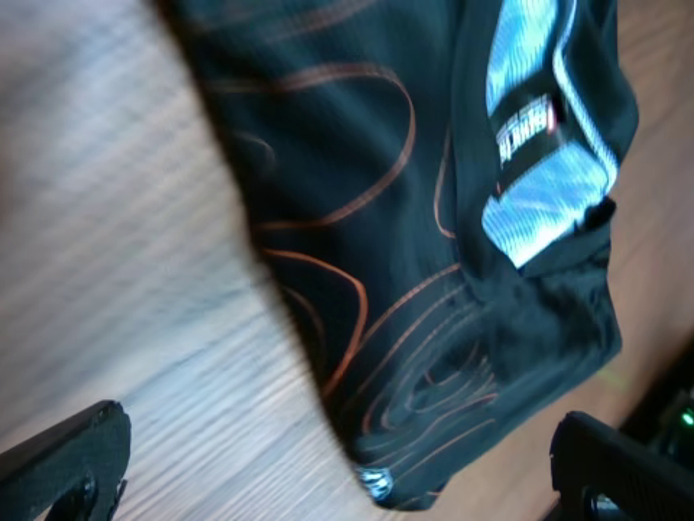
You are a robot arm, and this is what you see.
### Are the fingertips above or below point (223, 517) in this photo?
Above

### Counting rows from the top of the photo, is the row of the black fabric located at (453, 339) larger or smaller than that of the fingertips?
Smaller

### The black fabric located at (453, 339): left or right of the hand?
Right

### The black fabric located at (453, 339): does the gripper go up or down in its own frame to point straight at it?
Down

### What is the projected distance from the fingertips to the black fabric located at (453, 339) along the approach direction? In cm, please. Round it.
9 cm

